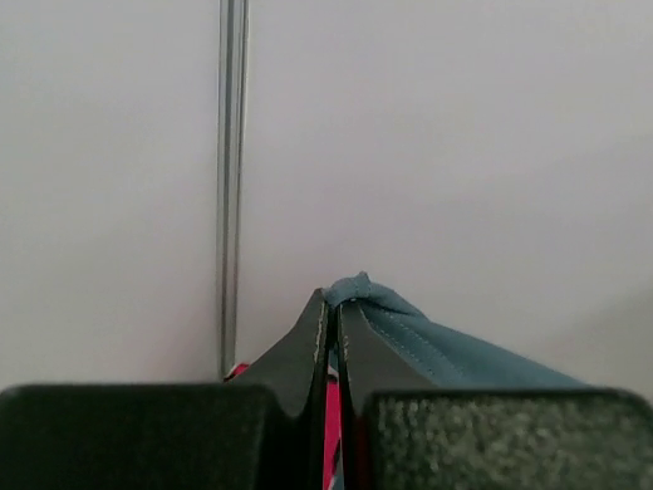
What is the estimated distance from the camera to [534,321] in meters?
0.83

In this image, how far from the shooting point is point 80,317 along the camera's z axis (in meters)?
0.50

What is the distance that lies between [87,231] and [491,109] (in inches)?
21.44

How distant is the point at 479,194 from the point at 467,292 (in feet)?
0.58

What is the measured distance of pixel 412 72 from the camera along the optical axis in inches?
27.04

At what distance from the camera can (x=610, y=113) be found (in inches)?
26.14

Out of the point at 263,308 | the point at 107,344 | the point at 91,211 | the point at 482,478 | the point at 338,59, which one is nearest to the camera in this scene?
the point at 482,478

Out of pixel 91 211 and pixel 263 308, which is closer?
pixel 91 211

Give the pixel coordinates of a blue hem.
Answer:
[410,322]

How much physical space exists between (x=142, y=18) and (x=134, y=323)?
358mm

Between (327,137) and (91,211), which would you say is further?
(327,137)

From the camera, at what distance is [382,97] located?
2.331 feet

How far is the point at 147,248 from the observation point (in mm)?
614

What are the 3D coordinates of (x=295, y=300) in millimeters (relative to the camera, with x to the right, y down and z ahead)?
(-56, 102, 903)

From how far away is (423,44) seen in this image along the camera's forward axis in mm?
668

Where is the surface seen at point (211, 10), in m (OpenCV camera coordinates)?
(-0.157, -0.320, 0.666)

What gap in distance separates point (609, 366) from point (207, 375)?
723 mm

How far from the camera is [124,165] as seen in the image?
1.786 ft
